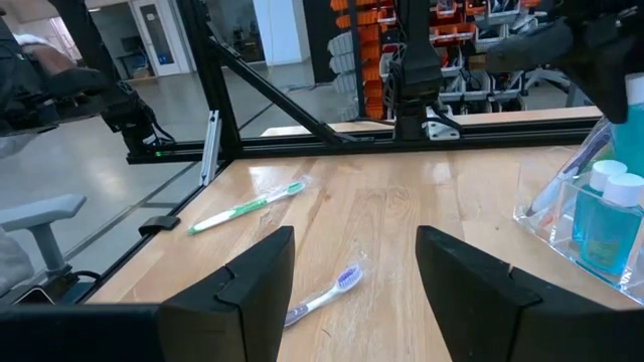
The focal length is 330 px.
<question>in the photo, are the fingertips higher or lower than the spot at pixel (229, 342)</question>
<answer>Higher.</answer>
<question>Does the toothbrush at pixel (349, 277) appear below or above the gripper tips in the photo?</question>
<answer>Below.</answer>
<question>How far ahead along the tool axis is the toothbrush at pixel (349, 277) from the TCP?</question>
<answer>17.5 cm.</answer>
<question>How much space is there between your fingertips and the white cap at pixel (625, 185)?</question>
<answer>27.1 cm.</answer>
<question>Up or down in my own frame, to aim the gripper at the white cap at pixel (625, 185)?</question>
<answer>Down.</answer>
